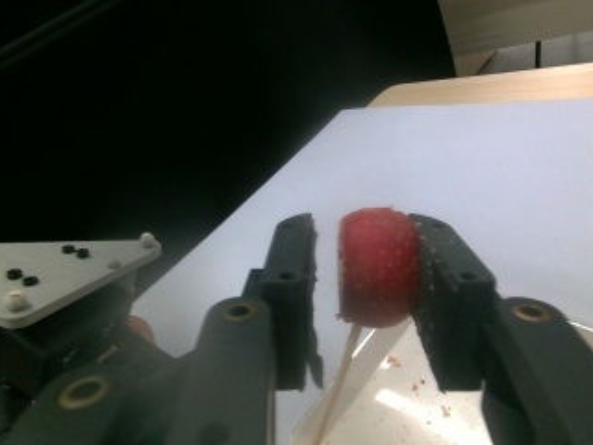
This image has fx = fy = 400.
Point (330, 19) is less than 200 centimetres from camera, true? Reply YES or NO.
YES.

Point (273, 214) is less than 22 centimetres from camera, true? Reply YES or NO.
NO.

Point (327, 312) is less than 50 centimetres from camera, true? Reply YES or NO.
YES.

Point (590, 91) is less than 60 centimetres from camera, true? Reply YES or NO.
YES.

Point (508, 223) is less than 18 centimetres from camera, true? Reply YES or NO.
NO.

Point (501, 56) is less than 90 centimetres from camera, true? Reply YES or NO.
NO.

